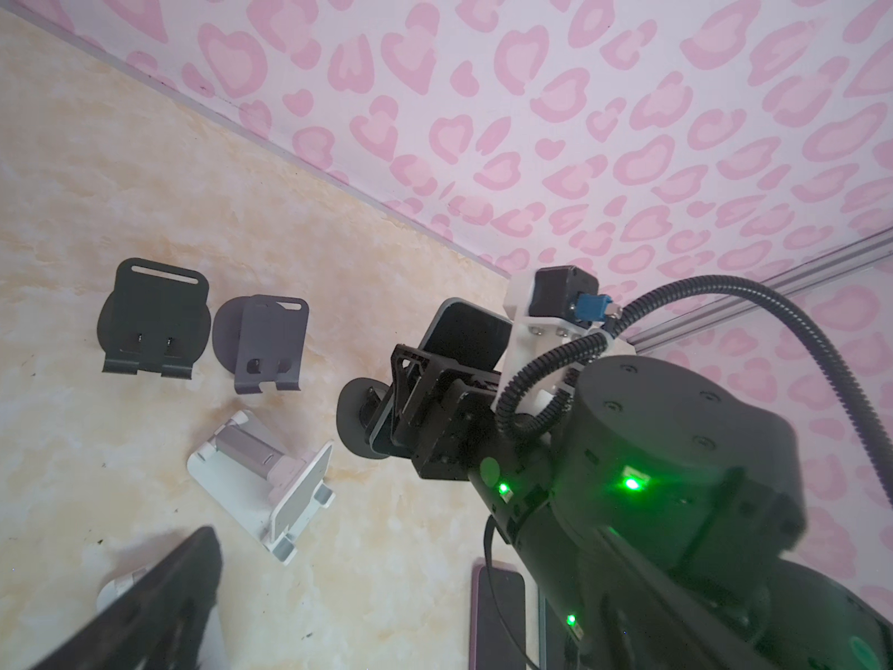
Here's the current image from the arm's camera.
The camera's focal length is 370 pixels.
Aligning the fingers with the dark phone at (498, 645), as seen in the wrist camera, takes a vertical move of thirty-five centimetres down.
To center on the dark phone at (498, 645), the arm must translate right.
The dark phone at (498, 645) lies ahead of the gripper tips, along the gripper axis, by fifteen centimetres.
